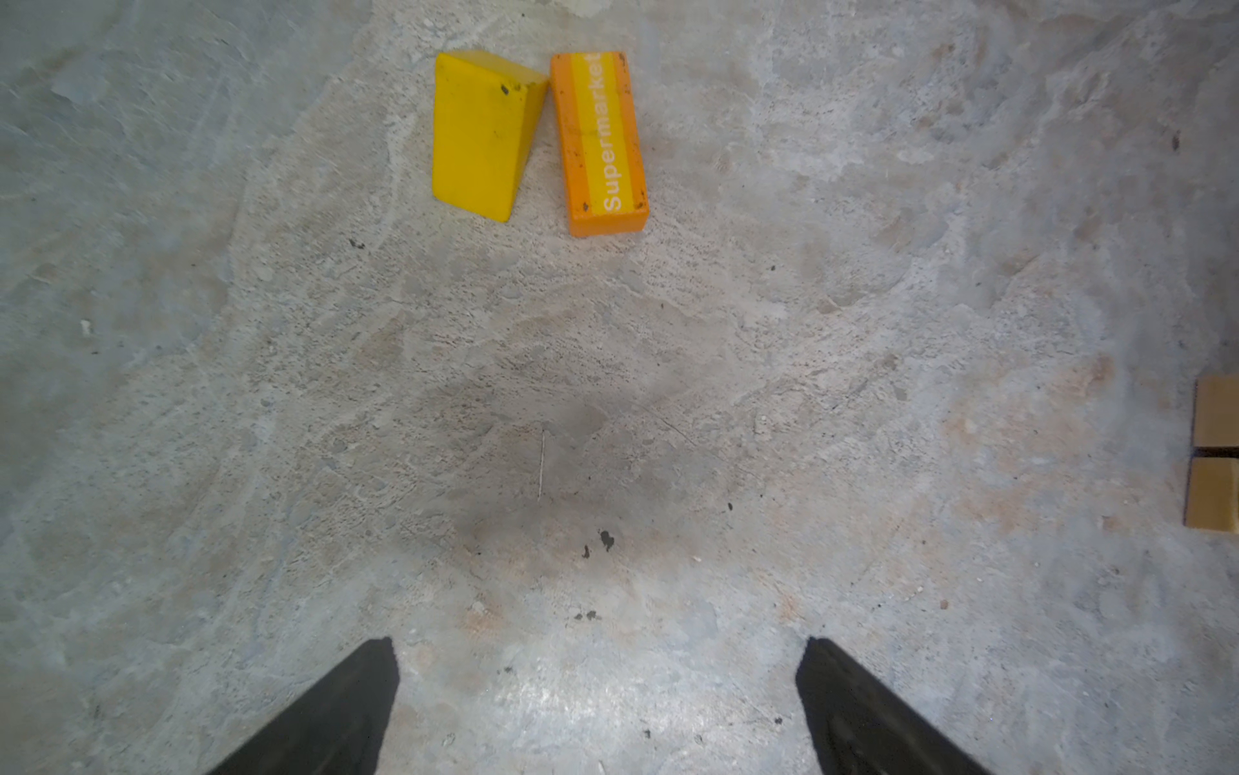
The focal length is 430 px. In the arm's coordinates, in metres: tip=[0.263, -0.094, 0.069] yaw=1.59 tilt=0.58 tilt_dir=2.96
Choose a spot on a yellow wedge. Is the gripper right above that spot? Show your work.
Yellow wedge: at (483, 134)
Going straight down, the gripper lands at: (572, 580)
Error right in the picture: about -0.031 m
Error up in the picture: about 0.143 m
Picture right, in the arm's axes = (cos(yaw), sin(yaw)) = (cos(1.59), sin(1.59)) = (-0.019, 1.000)
Picture up, in the arm's axes = (-sin(yaw), cos(yaw)) = (-1.000, -0.019)
Move = error right * picture right + error up * picture up = -0.031 * (-0.019, 1.000) + 0.143 * (-1.000, -0.019) = (-0.142, -0.034) m
Goal = tip + move = (0.263, -0.094) + (-0.142, -0.034) = (0.121, -0.128) m
Distance to move = sqrt((-0.142)^2 + (-0.034)^2) = 0.146 m
Lined up (within 0.02 m)? 0.146 >= 0.02, so no
